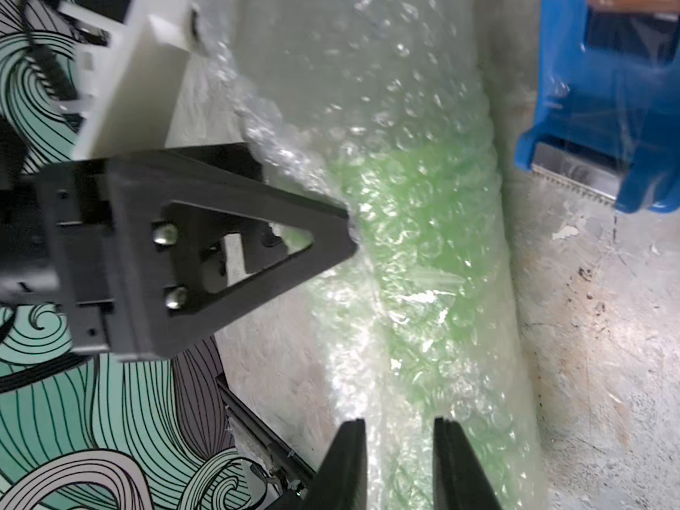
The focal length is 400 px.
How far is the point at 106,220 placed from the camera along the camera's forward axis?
14.6 centimetres

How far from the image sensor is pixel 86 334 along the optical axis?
0.155 meters

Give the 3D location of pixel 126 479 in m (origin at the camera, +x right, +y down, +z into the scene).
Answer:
(-0.319, 0.314, 0.695)

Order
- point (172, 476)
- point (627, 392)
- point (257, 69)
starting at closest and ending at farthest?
point (257, 69) < point (627, 392) < point (172, 476)

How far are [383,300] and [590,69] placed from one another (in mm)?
93

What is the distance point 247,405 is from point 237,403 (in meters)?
0.078

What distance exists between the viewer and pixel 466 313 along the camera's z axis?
0.146m

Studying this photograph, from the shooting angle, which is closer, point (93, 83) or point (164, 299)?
point (164, 299)

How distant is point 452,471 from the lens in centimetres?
7.9

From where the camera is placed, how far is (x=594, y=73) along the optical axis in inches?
3.78

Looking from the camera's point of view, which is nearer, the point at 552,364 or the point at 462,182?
the point at 462,182

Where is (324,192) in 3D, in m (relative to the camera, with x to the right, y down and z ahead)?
(-0.005, -0.021, 0.140)

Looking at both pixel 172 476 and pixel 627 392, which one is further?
pixel 172 476

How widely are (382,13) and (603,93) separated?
0.232ft

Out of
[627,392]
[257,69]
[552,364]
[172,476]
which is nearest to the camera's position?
[257,69]

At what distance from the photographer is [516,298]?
7.00 inches

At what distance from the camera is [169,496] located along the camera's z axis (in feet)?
2.412

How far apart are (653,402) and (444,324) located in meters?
0.084

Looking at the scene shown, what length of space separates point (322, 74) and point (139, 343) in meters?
0.104

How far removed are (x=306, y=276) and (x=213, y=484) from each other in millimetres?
750

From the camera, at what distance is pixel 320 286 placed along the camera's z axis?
156mm

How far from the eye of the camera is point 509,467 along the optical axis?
0.164 metres

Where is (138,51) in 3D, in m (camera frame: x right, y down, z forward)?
(-0.077, -0.074, 0.160)
